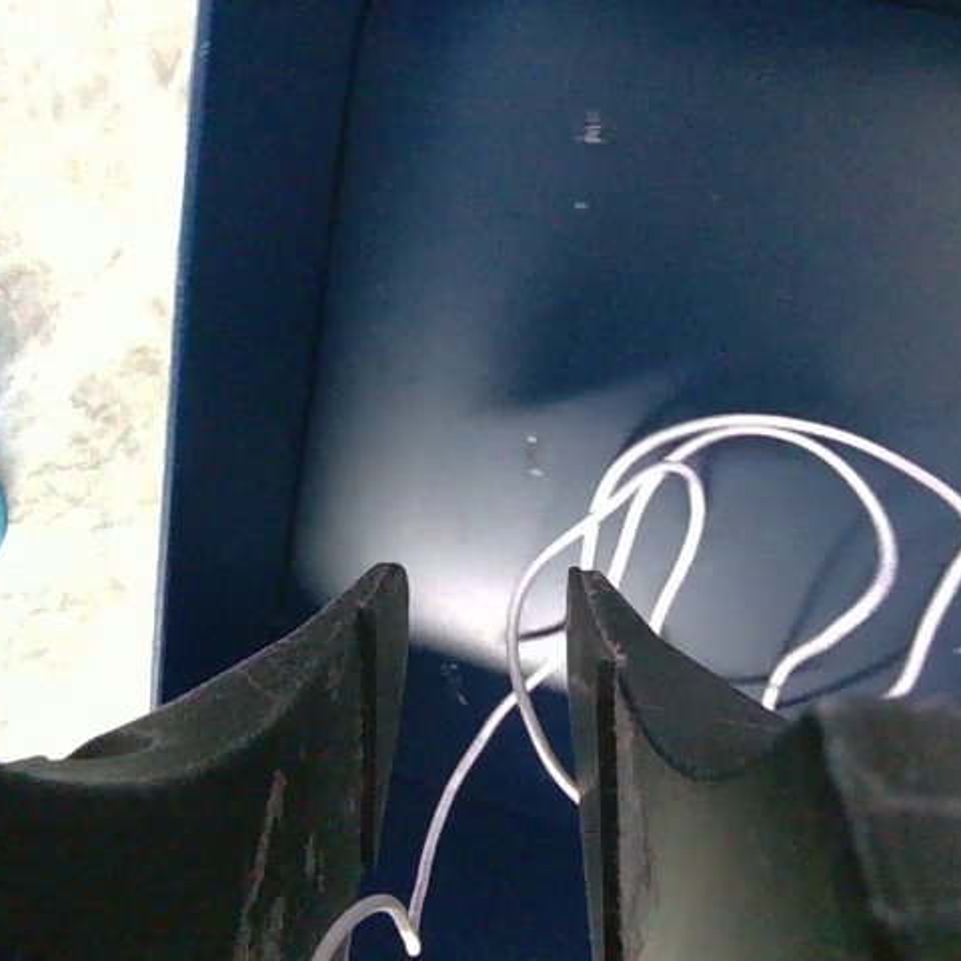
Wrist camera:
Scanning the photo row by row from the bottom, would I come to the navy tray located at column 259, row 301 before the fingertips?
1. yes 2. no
2
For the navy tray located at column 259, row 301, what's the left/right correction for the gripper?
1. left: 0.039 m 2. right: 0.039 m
1
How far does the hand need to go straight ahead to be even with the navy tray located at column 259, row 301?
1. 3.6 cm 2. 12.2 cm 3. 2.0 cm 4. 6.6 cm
1
